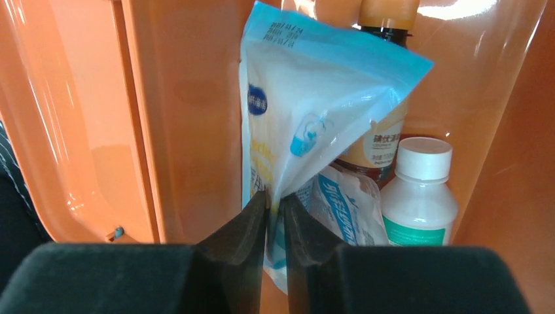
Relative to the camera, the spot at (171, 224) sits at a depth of 13.0 cm.
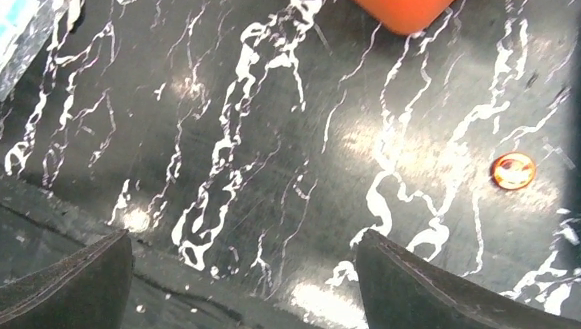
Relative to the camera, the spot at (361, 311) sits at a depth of 33.2 cm.
